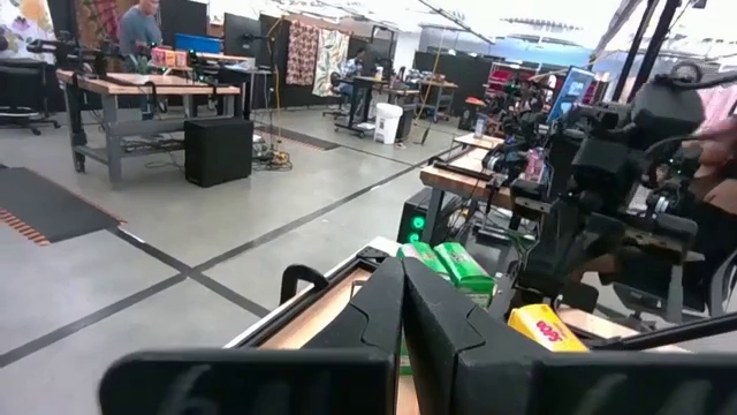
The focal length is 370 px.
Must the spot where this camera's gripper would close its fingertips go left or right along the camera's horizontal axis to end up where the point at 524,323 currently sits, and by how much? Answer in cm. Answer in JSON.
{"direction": "right", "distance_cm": 11.9}

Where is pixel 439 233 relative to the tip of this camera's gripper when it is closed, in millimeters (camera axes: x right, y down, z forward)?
(436, 129, 2326)

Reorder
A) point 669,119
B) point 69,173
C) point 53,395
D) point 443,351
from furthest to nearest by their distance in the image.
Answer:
point 69,173 > point 53,395 > point 669,119 > point 443,351

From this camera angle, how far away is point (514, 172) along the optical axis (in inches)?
74.87

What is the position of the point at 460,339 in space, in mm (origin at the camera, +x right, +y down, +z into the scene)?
(15, 21, 62)

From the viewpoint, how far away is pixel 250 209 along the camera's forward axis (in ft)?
11.000

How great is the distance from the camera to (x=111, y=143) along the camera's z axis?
3222 mm

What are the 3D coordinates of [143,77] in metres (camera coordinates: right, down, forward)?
(-2.032, -1.186, 3.299)

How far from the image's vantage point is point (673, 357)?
0.116 ft

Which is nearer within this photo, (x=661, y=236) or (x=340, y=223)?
(x=661, y=236)

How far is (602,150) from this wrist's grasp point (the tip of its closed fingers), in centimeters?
37.0

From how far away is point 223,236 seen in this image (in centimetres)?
280.4

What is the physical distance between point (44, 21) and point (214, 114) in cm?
197.8

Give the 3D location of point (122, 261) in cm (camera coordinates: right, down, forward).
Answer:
(-154.7, 31.4, 230.4)

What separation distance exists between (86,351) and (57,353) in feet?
0.349

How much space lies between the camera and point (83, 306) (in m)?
1.878

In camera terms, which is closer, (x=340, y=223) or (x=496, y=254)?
(x=496, y=254)

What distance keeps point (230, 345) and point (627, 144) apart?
60.5cm

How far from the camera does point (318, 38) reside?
4859 mm

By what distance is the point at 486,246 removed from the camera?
2984 mm

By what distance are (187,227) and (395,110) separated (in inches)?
165.95

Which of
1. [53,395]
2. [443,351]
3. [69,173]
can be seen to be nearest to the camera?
[443,351]

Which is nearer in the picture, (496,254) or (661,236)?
(661,236)

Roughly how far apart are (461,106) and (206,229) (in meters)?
4.604

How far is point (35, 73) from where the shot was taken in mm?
4212

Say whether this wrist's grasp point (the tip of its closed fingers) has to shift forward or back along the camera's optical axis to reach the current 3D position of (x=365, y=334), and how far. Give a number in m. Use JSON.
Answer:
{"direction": "back", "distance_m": 0.048}

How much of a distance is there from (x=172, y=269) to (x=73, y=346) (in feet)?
2.364
